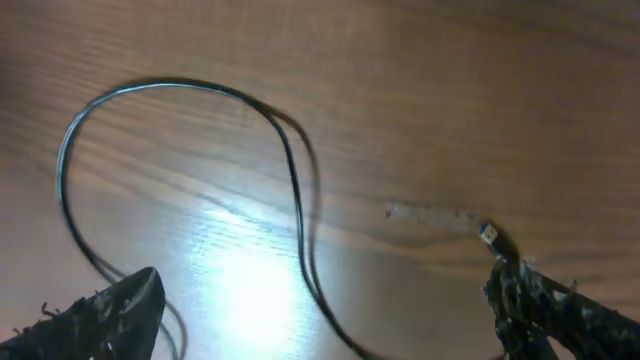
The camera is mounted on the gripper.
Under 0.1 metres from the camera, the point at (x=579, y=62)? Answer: No
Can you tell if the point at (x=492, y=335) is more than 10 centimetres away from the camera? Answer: Yes
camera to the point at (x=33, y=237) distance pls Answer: 0.305 metres.
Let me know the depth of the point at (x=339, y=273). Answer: About 0.284 metres.
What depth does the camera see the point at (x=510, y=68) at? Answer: Estimated at 0.235 metres.
